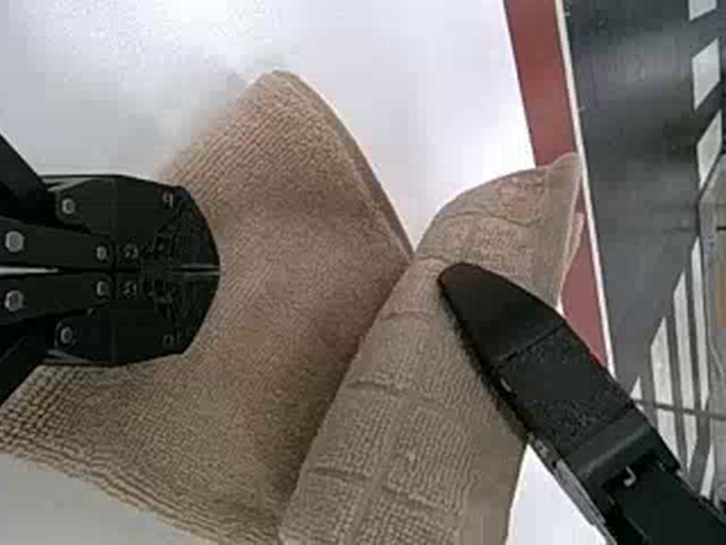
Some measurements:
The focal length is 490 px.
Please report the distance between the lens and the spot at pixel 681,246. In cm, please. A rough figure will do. 494 cm
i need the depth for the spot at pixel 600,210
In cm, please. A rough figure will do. 302 cm
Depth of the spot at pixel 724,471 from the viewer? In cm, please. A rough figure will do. 698 cm
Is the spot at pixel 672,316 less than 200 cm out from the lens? no
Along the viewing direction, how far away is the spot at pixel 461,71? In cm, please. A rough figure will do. 36 cm
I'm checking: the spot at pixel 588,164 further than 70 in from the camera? yes
